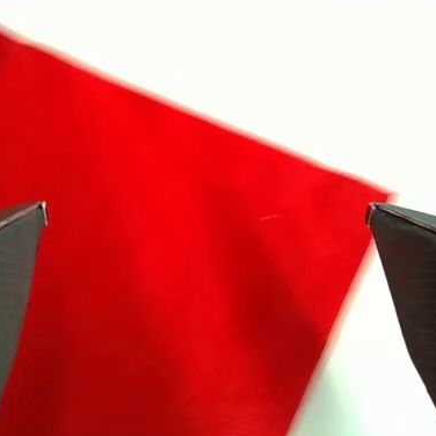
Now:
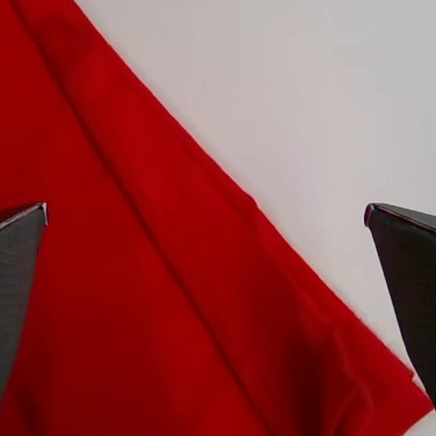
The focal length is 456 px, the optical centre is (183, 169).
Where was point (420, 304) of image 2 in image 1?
on the gripper
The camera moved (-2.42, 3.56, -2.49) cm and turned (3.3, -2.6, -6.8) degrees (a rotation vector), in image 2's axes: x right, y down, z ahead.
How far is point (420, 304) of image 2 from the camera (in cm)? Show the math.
In image 1: it moves with the camera, so can't triangulate
Estimated depth ~ 8.0 cm
